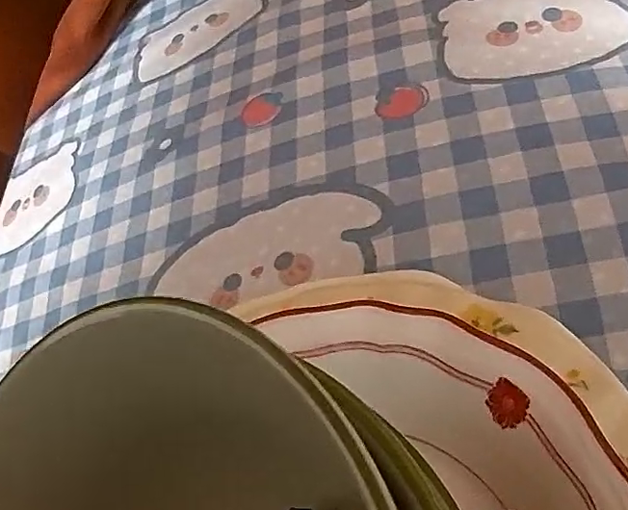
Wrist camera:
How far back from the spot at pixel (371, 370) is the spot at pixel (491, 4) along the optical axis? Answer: Approx. 12.8 centimetres.
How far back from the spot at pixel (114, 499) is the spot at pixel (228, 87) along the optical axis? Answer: Approx. 21.9 centimetres.
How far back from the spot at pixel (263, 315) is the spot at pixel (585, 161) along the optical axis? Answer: Approx. 3.0 centimetres.
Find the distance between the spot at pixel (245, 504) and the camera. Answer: Approx. 11.6 centimetres.
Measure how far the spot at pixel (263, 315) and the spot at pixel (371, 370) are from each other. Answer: Approx. 4.6 centimetres.
